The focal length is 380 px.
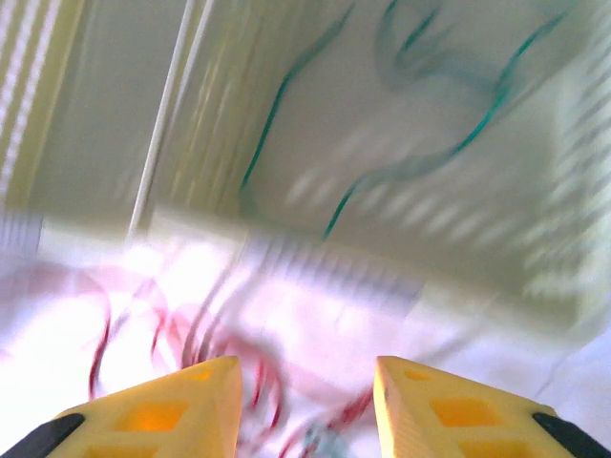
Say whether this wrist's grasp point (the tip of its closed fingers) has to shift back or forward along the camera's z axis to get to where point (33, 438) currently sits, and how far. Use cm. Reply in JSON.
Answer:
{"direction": "back", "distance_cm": 3.6}

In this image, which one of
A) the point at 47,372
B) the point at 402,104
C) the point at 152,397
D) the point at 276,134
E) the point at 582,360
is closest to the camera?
the point at 152,397

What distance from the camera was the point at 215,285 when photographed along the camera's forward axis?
0.27m

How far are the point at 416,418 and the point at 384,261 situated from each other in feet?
0.58

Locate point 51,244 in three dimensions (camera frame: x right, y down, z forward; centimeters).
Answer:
(-21.5, 1.0, 31.5)

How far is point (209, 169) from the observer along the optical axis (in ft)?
0.77

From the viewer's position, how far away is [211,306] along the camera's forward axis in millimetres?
265

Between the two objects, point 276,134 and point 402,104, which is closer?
point 402,104

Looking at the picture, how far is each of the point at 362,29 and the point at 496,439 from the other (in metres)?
0.27

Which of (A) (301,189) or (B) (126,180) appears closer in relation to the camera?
(A) (301,189)

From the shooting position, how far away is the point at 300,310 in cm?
24.7

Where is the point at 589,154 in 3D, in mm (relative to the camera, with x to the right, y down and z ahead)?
(161, -45, 211)

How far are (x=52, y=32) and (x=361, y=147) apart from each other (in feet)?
0.97

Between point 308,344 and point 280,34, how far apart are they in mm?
218

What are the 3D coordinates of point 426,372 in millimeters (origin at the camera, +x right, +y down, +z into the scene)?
(26, 30, 80)

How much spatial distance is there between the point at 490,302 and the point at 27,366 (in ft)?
1.14

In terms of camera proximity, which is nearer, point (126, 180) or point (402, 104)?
point (402, 104)

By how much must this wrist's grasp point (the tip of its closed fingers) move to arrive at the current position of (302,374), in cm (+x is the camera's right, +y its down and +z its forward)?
(-0.3, 5.5, 14.6)

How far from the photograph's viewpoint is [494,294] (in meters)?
0.22

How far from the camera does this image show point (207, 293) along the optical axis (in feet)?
0.88

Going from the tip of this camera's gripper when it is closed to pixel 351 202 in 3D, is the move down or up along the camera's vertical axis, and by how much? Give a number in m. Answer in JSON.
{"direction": "up", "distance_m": 0.055}

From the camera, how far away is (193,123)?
210mm

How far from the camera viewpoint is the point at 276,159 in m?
0.27

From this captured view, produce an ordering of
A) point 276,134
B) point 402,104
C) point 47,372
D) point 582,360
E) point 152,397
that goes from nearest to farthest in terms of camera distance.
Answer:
point 152,397, point 582,360, point 402,104, point 276,134, point 47,372

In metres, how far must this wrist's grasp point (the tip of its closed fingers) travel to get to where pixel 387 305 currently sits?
0.15

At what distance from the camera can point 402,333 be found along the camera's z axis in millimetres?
227

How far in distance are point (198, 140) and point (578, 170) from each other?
0.22 m
